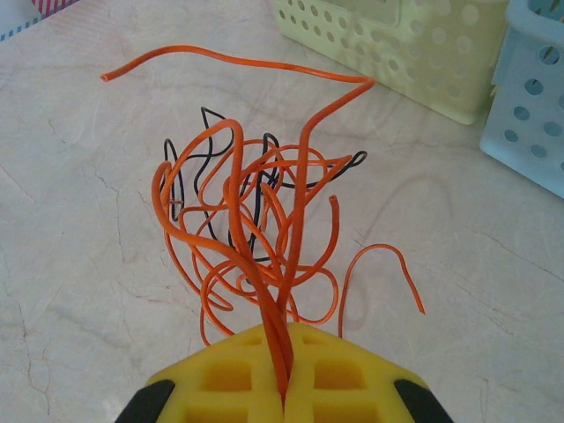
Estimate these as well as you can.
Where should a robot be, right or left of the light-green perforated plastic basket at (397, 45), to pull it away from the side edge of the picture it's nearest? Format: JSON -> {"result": "left"}
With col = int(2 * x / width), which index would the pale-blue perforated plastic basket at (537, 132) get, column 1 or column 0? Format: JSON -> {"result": "column 1"}
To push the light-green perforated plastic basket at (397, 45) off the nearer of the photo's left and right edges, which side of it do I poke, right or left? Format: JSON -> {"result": "left"}
